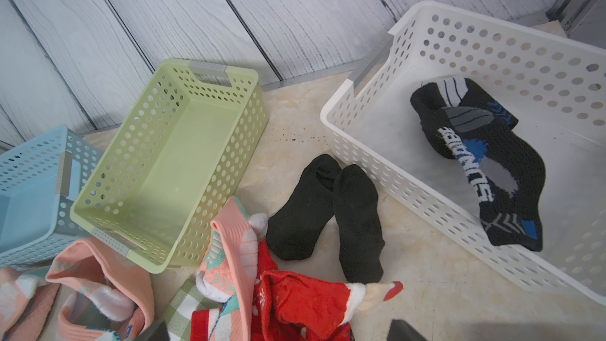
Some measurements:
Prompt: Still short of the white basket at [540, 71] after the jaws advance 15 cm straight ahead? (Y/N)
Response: Y

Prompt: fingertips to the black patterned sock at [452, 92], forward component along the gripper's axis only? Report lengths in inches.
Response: 10.5 in in the pointing direction.

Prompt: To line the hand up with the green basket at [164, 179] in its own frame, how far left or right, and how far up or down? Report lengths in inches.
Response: It's 8.4 in left and 2.7 in down in the gripper's frame.

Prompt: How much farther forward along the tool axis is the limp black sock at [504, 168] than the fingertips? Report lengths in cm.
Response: 13.2 cm more.

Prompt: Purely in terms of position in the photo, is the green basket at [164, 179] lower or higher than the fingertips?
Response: In the photo, the green basket at [164, 179] appears higher than the fingertips.

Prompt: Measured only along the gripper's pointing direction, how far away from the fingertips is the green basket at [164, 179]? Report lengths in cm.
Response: Still 31.7 cm.

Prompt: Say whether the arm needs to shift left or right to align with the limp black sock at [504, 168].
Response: Right, as far as I can tell.

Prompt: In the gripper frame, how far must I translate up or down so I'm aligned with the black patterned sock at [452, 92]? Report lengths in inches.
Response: The gripper should go 2.7 in up.

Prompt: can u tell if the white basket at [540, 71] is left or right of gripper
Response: Should be right.

